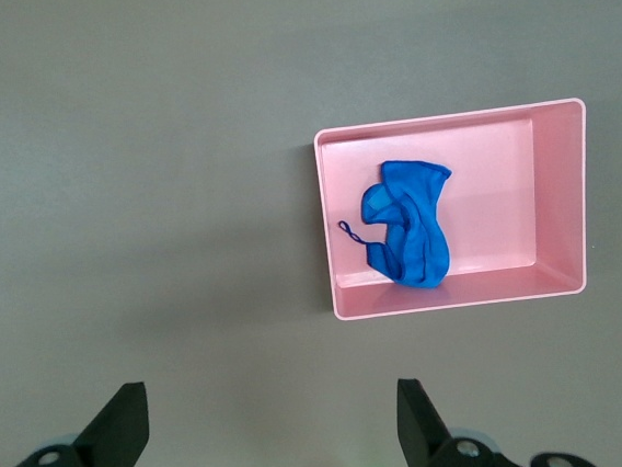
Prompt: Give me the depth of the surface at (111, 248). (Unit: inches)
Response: 24.6

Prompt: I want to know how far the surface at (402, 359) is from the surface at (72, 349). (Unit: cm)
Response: 51.8

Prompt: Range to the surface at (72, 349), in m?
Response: 0.655

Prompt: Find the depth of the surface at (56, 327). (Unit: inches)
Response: 25.5

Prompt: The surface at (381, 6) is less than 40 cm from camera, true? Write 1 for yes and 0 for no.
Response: 0

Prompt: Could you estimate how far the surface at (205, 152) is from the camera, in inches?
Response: 23.7

